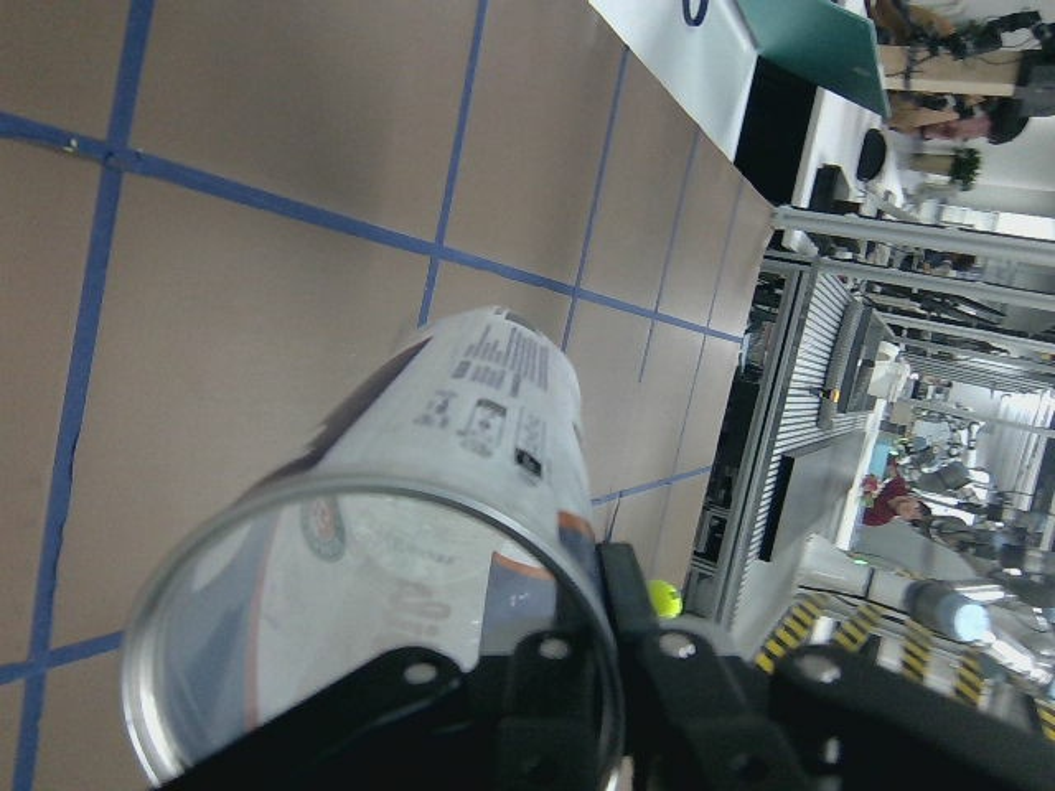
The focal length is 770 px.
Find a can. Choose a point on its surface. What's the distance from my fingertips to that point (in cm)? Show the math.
Where the fingertips would meet: pixel (596, 579), depth ≈ 15.9 cm
Can: pixel (426, 523), depth ≈ 21.7 cm
Forward = object depth - fingertip depth = 21.7 - 15.9 = 5.8 cm
Right of the fingertips ≈ -4.4 cm
Down from the fingertips ≈ -0.2 cm
Distance = √(forward² + right² + down²) = √(5.8² + (-4.4)² + (-0.2)²) = 7.3 cm
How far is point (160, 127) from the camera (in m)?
0.352
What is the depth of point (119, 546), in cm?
38.8
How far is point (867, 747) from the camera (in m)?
0.096
